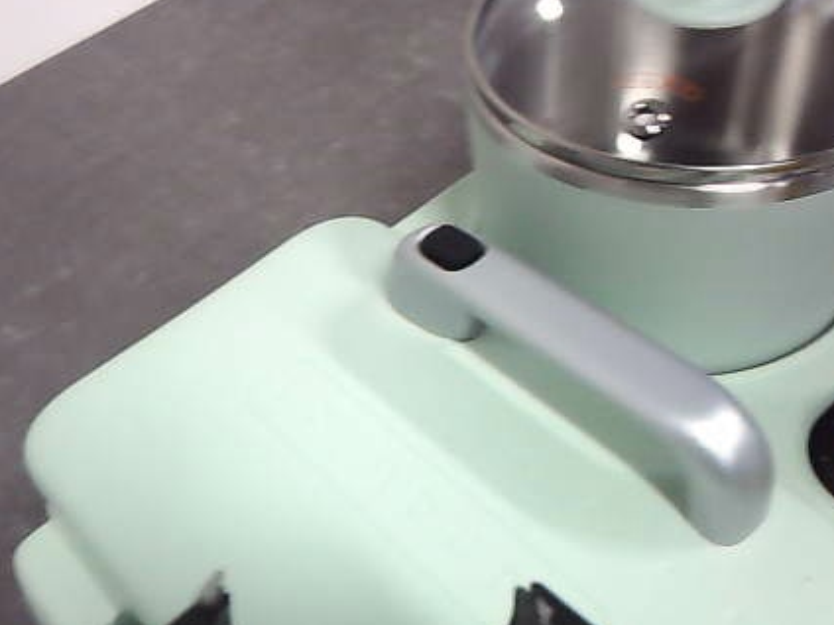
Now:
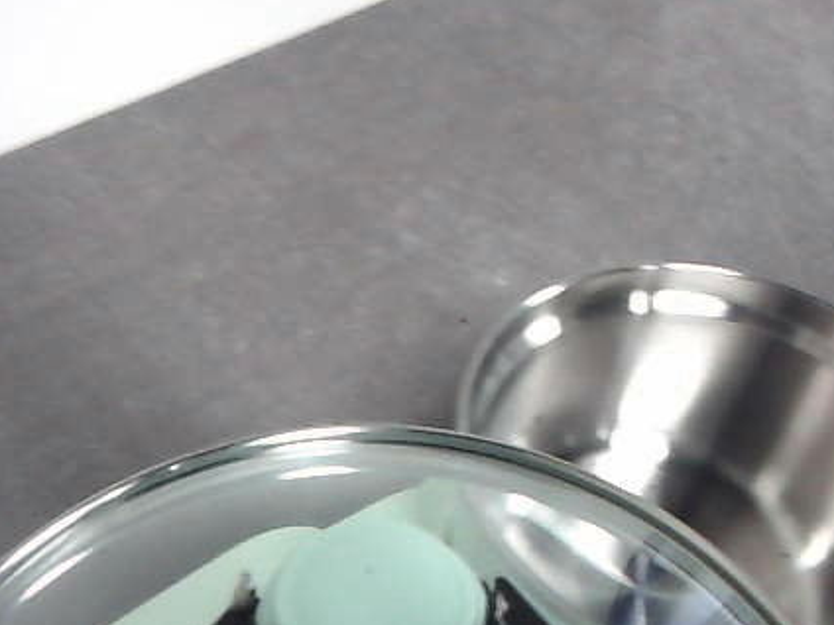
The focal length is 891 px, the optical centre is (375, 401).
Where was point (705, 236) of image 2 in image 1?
hidden
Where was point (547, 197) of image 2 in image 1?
hidden
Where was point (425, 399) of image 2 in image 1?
[454, 179]
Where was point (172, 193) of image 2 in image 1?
[202, 62]
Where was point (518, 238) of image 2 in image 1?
hidden
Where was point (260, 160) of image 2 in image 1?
[278, 24]
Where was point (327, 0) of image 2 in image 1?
out of view
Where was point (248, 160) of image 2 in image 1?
[267, 25]
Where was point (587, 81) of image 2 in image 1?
out of view
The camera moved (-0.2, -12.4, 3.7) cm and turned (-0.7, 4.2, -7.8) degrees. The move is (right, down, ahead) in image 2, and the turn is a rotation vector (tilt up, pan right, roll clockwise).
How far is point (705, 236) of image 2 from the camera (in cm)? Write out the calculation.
In image 1: hidden, so can't triangulate
Depth by eye ≈ 53.5 cm
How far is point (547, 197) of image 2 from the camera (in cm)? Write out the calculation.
In image 1: hidden, so can't triangulate
Depth by eye ≈ 55.6 cm
